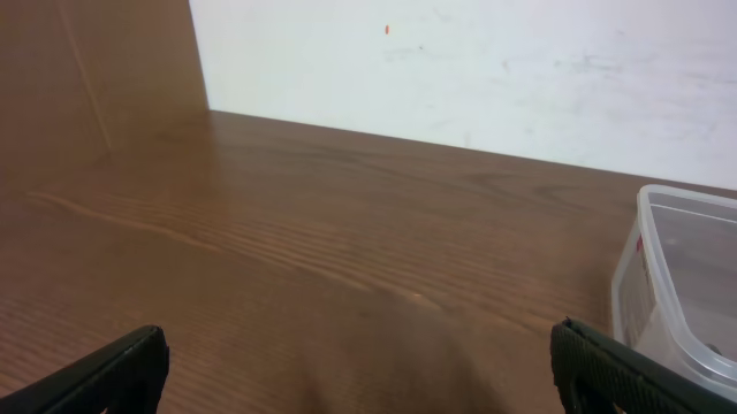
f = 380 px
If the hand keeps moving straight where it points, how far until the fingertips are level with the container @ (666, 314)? Approximately 0.092 meters.
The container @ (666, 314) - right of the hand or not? yes
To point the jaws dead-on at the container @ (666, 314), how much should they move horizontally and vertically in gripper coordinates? 0.168 meters to the right and 0.075 meters down.
